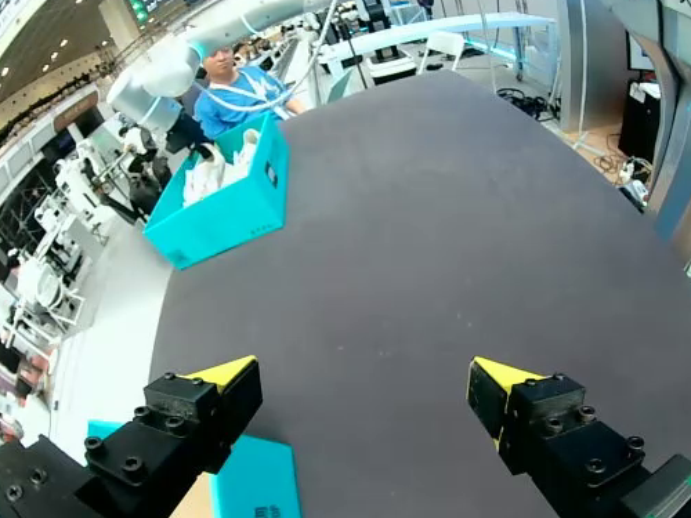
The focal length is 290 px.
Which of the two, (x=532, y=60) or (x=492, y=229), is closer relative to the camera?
(x=492, y=229)

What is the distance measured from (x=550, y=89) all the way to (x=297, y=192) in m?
2.696

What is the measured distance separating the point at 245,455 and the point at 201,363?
259 millimetres

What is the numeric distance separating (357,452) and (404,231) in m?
0.338

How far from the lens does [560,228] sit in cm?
36.4

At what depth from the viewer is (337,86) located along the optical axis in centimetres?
113.9

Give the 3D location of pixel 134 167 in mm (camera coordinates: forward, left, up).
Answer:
(4274, 4018, 1667)

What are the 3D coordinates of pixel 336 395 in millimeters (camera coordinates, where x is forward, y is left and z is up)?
(340, 13, -172)

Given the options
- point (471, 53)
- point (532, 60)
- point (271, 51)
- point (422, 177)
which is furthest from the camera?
point (271, 51)

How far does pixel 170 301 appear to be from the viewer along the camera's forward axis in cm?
57.5

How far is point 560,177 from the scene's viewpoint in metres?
0.419

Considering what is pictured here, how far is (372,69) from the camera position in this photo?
2.576 metres

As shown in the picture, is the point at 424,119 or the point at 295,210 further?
the point at 424,119

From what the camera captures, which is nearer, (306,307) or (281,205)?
(306,307)

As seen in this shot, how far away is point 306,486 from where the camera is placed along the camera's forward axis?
0.891ft

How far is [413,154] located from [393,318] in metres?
0.389

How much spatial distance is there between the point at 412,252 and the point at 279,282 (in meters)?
0.228

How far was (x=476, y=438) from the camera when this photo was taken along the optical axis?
251 mm

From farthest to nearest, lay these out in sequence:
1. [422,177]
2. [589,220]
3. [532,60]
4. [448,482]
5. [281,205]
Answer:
[532,60]
[281,205]
[422,177]
[589,220]
[448,482]

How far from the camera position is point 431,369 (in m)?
0.320

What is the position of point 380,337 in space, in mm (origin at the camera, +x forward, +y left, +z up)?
(370, -45, -103)

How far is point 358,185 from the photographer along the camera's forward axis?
58.8 cm

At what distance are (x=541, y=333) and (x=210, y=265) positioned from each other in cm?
62.2
